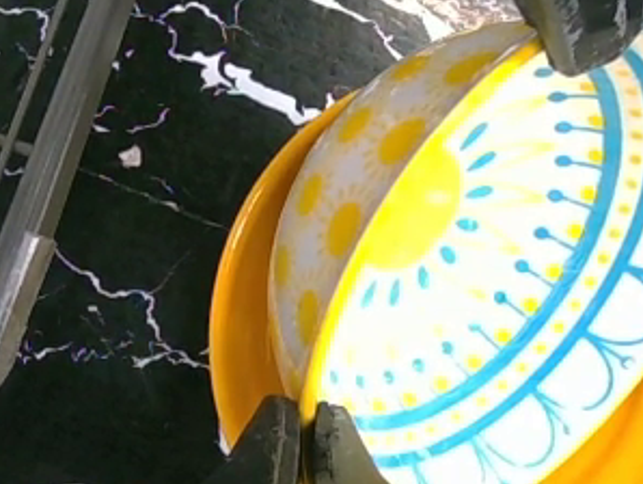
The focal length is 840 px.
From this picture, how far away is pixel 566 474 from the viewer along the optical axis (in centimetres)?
20.4

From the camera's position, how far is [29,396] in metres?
0.24

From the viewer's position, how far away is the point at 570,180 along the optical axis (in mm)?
195

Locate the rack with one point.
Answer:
[44, 202]

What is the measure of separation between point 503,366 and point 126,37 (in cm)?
14.7

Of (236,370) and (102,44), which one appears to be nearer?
(236,370)

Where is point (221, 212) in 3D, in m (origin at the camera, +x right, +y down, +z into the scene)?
(-0.030, -0.008, 0.254)

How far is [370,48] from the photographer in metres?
0.27

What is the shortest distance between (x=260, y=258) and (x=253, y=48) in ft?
0.33

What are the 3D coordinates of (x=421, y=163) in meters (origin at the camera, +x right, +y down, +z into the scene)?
(0.015, -0.012, 0.127)

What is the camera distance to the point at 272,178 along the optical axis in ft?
0.60

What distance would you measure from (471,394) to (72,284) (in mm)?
120

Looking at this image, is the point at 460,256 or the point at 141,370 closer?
the point at 460,256

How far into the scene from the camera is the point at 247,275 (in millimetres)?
182

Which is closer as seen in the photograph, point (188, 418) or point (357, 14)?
point (188, 418)

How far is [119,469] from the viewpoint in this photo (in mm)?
240

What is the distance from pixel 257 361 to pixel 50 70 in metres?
0.12

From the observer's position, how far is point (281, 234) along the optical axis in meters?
0.16
